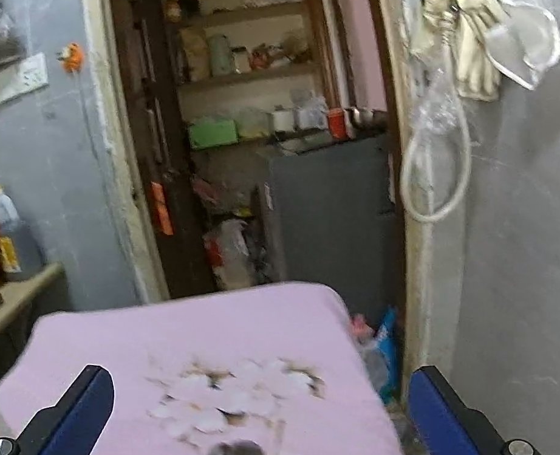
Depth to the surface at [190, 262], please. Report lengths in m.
I'd say 1.65 meters.
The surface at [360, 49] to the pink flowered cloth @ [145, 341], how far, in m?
1.57 meters
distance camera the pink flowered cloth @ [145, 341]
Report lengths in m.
0.47 meters from the camera.
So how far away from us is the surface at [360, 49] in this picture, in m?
The surface at [360, 49] sits about 1.57 meters away.
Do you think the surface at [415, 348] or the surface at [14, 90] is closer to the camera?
I'd say the surface at [14, 90].
